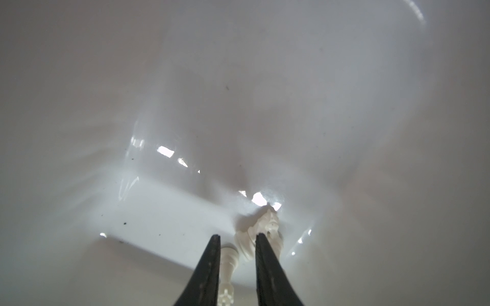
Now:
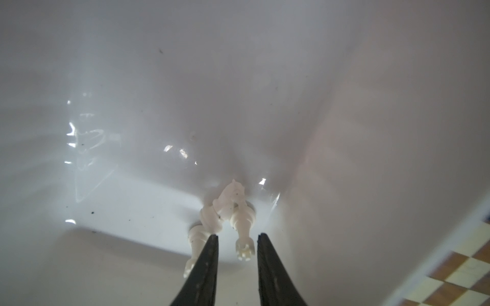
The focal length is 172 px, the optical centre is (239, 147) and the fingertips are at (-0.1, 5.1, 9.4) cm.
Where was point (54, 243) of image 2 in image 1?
[84, 251]
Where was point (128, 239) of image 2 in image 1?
[153, 253]
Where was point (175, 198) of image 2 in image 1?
[209, 219]
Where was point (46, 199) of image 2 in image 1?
[86, 208]
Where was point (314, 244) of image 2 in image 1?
[347, 279]
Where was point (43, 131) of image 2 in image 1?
[105, 145]
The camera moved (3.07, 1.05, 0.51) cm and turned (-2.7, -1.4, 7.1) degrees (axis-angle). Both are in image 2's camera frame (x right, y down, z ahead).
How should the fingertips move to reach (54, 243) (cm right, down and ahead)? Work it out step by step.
Match in image 1: (84, 251)
Lens distortion: small
With the camera's turn undone = (84, 251) rotated by (2.7, 1.4, -7.1) degrees = (108, 255)
Shift in x = 108 - 54 = 54 px
Pixels from centre = 108 - 239 = -131 px
Depth = (focal length * move right - pixels from centre * move ahead) / shift = (172 * 3.07 - (-131) * 0.51) / 54 = (528.04 - (-66.81)) / 54 = 594.85 / 54 = 11.0 cm
Right of the camera ~ -11.8 cm
Down from the camera ~ 5.8 cm
Offset = (right, down, depth) - fingertips = (-11.8, 5.8, 11.0) - (-0.1, 5.1, 9.4) = (-11.7, 0.7, 1.6) cm
Between the fingers? no
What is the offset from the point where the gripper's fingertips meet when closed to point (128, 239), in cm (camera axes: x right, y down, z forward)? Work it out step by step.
Match in image 1: (153, 253)
Lens distortion: small
With the camera's turn undone = (153, 253) rotated by (2.7, 1.4, -7.1) degrees = (173, 250)
Shift in x = 173 - 128 = 45 px
Pixels from centre = 173 - 239 = -66 px
Depth = (focal length * move right - pixels from centre * move ahead) / shift = (172 * 3.07 - (-66) * 0.51) / 45 = (528.04 - (-33.66)) / 45 = 561.7 / 45 = 12.5 cm
Right of the camera ~ -8.0 cm
Down from the camera ~ 6.3 cm
Offset = (right, down, depth) - fingertips = (-8.0, 6.3, 12.5) - (-0.1, 5.1, 9.4) = (-7.9, 1.2, 3.1) cm
Between the fingers? no
